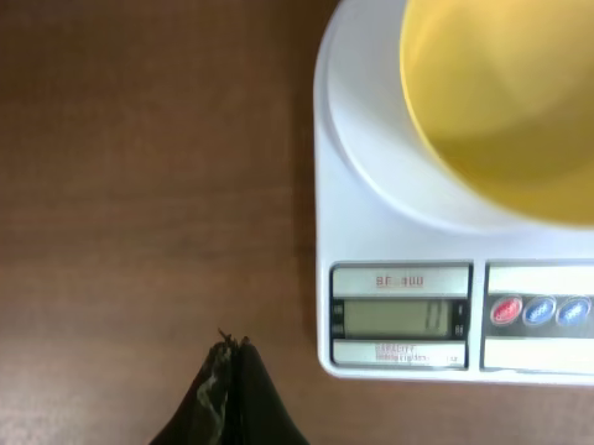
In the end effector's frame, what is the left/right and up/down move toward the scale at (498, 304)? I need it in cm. 12.6 cm to the right, then 4.9 cm down
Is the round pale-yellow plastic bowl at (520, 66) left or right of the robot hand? right
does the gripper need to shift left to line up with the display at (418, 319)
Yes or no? no
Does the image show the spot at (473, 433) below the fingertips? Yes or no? yes
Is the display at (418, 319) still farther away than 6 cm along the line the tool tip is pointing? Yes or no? yes
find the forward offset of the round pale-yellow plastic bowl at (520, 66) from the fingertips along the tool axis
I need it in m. about 0.112 m
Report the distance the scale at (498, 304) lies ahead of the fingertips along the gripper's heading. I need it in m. about 0.087 m
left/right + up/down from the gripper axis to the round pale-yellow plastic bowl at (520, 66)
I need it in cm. 12.0 cm to the right, then 5.8 cm up
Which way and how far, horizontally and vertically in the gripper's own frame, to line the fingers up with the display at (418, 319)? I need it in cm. 9.0 cm to the right, then 6.0 cm down
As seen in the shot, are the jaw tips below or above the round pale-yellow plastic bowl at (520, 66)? below
